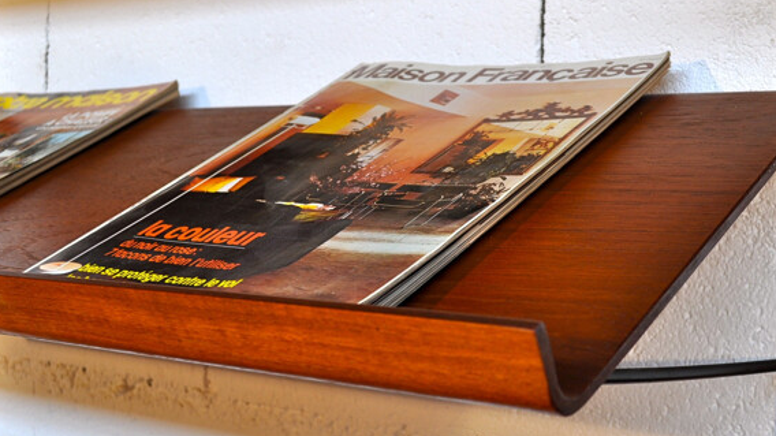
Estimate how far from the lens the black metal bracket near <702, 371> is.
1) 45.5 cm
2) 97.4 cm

2

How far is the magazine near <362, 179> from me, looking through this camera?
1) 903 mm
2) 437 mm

1

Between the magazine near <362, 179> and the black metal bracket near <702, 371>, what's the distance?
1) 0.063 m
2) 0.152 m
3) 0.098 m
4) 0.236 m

4

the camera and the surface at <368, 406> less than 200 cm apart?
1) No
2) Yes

2

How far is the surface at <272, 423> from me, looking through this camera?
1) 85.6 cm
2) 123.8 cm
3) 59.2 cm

2

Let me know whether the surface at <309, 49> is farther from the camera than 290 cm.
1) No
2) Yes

1

